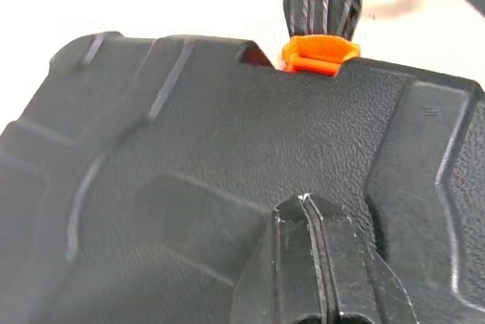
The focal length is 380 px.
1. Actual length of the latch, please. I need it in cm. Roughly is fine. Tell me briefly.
The length of the latch is about 3 cm.
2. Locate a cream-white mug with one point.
I can't find the cream-white mug in this picture.
